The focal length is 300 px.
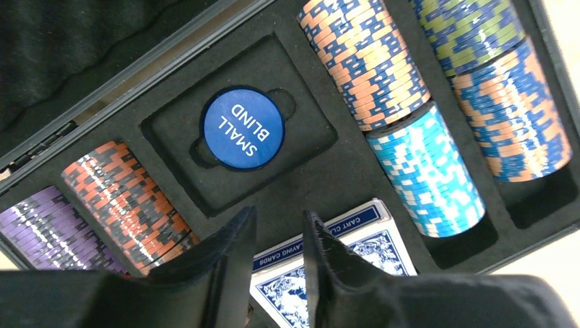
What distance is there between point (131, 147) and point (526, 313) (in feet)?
0.588

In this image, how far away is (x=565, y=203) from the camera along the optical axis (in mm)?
175

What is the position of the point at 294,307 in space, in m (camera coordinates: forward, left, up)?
(0.179, 0.000, -0.086)

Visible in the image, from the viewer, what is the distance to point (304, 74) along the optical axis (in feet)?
0.506

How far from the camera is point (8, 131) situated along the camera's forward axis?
0.538 feet

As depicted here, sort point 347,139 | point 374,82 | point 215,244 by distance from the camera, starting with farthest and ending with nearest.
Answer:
point 347,139
point 374,82
point 215,244

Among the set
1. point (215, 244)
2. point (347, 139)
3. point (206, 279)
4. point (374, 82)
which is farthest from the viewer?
point (347, 139)

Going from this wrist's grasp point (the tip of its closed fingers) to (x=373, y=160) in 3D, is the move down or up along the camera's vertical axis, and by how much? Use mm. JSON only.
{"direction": "up", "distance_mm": 27}

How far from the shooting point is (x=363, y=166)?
166 mm

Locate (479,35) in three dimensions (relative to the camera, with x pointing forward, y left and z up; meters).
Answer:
(0.136, -0.086, 0.060)

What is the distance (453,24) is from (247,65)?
0.106 meters

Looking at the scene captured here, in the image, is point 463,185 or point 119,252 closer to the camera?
point 463,185

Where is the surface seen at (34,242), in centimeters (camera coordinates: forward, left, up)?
(16.2, 14.4, -4.3)

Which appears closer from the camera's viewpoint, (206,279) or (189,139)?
(206,279)

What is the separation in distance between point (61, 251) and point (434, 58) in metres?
0.229

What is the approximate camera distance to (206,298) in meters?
0.061

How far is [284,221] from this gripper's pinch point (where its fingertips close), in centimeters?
2.8

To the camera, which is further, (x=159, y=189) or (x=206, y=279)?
(x=159, y=189)

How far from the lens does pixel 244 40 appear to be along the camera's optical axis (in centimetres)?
15.1

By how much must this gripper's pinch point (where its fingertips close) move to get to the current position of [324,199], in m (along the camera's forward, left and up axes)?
(0.023, -0.025, 0.005)

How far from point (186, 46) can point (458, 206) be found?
0.165 m

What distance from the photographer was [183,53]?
0.496ft

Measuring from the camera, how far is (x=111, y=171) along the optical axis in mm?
155

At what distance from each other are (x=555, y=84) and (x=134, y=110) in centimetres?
22.6

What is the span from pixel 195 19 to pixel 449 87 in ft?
0.437

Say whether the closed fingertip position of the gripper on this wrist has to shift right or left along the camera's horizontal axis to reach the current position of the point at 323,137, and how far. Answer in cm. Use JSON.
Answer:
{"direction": "right", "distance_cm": 2.5}

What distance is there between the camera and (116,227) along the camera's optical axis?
0.520 feet
